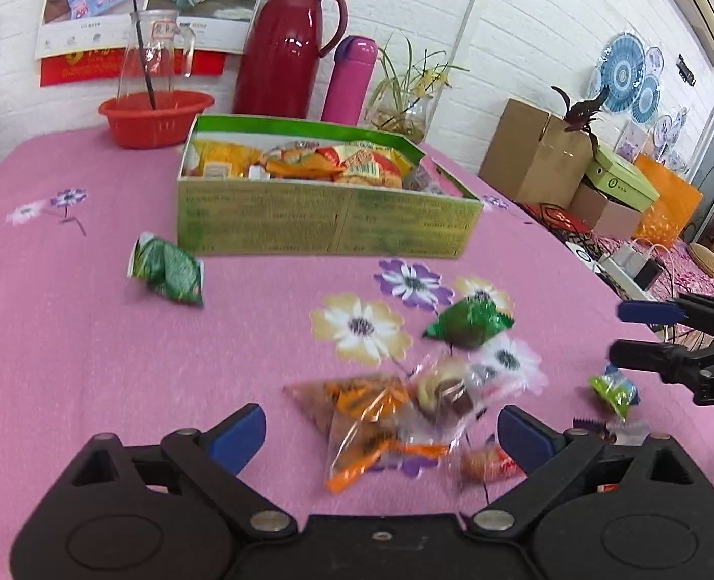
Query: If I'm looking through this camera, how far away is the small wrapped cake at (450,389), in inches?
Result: 7.5 in
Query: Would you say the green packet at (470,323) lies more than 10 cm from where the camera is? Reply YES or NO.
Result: YES
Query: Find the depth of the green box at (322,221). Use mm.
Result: 306 mm
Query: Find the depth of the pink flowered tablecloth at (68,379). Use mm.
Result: 173 mm
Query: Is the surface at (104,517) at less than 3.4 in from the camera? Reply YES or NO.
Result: YES
